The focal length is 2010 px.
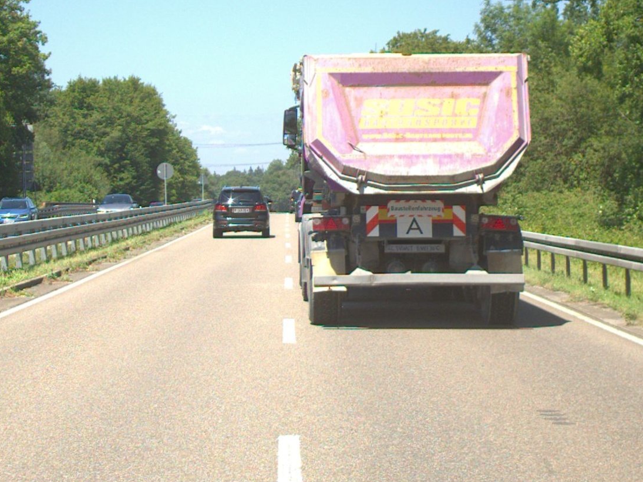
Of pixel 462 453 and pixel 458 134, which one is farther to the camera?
pixel 458 134

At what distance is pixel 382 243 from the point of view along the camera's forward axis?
858 inches

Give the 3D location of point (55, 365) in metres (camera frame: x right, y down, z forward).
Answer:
(-2.43, 1.13, 18.35)

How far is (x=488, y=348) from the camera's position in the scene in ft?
66.7

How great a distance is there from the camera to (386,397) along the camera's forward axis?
15406 mm

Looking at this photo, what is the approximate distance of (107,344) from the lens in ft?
68.4

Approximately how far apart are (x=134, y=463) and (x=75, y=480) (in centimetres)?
81

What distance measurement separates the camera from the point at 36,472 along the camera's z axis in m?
11.2

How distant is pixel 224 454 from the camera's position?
11962mm

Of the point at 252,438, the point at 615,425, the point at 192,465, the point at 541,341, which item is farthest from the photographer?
the point at 541,341

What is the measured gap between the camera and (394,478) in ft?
36.0

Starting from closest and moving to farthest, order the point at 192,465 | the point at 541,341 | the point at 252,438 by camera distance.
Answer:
1. the point at 192,465
2. the point at 252,438
3. the point at 541,341

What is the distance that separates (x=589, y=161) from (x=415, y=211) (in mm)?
45008

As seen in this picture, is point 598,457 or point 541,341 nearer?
point 598,457

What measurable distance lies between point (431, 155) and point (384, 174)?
1.75 feet

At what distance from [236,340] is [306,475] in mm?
10184

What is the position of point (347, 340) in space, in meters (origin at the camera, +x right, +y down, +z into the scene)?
(0.27, 1.04, 21.26)

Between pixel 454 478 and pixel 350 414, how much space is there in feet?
10.5

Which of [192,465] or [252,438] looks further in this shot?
[252,438]

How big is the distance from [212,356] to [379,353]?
65.4 inches

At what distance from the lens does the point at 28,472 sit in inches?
437

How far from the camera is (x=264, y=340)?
69.8 feet

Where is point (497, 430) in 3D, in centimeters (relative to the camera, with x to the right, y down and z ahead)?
(116, 125, 1338)
